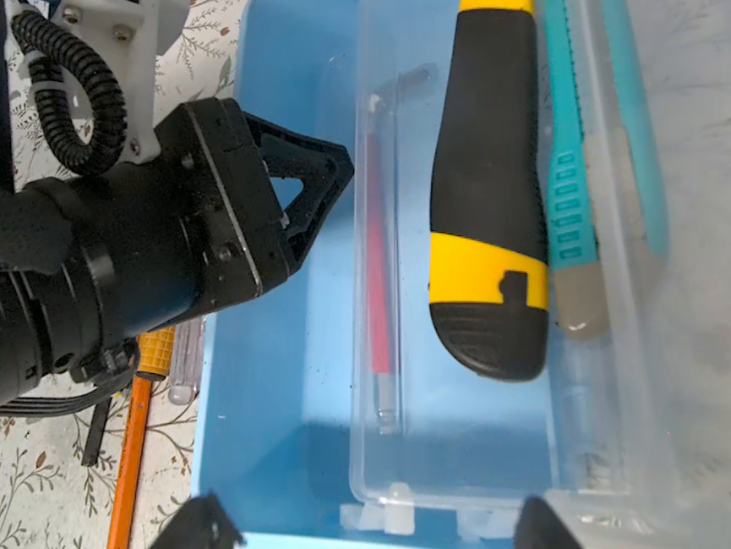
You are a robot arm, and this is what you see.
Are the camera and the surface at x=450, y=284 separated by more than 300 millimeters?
No
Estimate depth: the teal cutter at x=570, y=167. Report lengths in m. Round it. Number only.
0.18
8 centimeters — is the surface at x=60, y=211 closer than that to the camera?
No
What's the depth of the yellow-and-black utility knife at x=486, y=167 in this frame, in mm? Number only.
190
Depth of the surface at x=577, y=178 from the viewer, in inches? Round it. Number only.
7
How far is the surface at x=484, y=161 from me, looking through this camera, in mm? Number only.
191
